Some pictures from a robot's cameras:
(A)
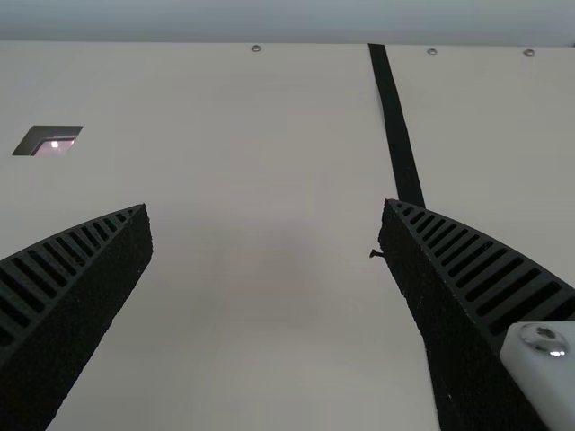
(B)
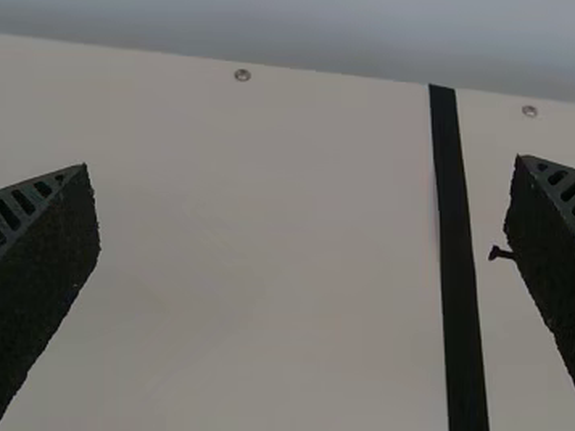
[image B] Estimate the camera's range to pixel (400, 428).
36.5 centimeters
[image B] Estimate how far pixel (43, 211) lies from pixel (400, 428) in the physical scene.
30.5 centimeters
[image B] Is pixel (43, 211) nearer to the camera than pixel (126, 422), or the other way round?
pixel (43, 211)
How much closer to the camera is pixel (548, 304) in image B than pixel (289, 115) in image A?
31.6 centimeters
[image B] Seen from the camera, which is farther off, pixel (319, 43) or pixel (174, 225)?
pixel (319, 43)
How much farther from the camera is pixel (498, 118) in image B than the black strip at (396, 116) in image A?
11.3 centimeters
